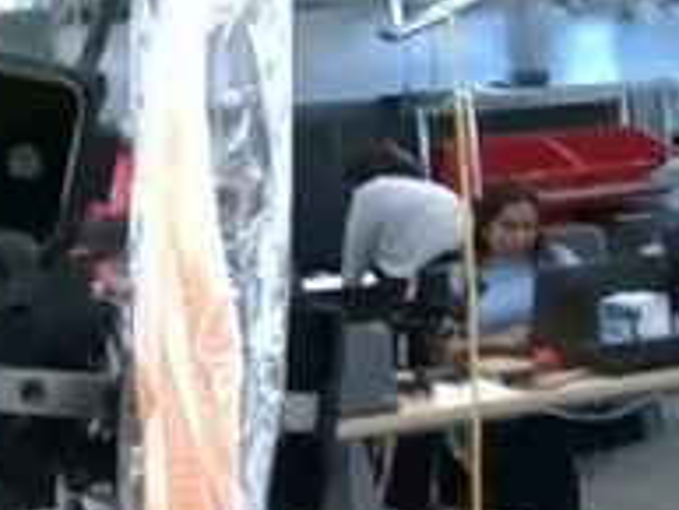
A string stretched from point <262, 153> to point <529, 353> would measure one hundred twelve inches.
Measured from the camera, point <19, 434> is ten inches away.
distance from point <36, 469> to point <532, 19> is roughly two hundred two inches
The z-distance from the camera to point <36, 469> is ten inches.
